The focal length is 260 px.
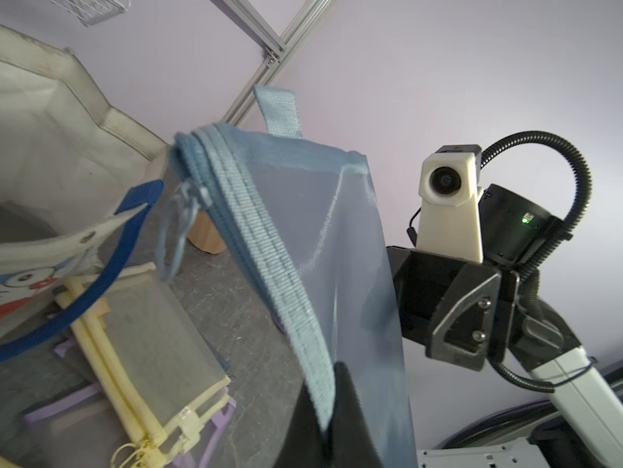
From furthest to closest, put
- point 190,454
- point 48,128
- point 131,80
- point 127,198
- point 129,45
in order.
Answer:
1. point 131,80
2. point 129,45
3. point 190,454
4. point 48,128
5. point 127,198

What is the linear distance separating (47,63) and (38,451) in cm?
35.6

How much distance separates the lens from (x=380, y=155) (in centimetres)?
63.8

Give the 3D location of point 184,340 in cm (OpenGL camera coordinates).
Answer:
(-18.7, -14.7, -39.3)

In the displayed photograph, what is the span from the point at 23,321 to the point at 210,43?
0.526 meters

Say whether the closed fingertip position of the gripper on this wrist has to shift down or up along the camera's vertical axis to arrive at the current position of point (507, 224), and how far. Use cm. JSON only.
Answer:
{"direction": "up", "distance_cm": 5.6}

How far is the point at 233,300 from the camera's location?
0.565m

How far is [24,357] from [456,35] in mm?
870

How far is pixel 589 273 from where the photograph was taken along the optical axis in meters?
0.537

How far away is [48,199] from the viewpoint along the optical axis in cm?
33.7

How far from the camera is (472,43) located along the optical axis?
554mm

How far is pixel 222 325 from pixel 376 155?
0.496 metres

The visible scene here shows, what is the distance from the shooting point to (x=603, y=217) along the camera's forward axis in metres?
0.521

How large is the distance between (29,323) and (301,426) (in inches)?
16.28

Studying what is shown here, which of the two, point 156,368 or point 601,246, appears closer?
point 156,368

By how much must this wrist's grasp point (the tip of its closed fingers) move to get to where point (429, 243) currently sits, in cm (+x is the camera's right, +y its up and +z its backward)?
(8.4, 4.2, -9.3)

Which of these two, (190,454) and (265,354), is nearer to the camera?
(190,454)

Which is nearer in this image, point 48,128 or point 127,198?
point 127,198

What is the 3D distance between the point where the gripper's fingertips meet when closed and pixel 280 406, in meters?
0.471

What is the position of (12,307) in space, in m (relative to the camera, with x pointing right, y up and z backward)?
(-0.249, -0.057, -0.225)

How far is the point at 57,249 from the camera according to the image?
0.596 feet

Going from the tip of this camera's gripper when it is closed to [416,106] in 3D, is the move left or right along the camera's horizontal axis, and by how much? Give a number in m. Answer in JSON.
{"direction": "right", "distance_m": 0.244}

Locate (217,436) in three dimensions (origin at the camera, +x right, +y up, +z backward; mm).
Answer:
(-132, -267, -376)

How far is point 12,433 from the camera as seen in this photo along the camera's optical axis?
0.258 metres

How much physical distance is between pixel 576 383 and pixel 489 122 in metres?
0.485

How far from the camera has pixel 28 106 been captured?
281mm

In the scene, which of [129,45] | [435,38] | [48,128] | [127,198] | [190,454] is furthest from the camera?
[435,38]
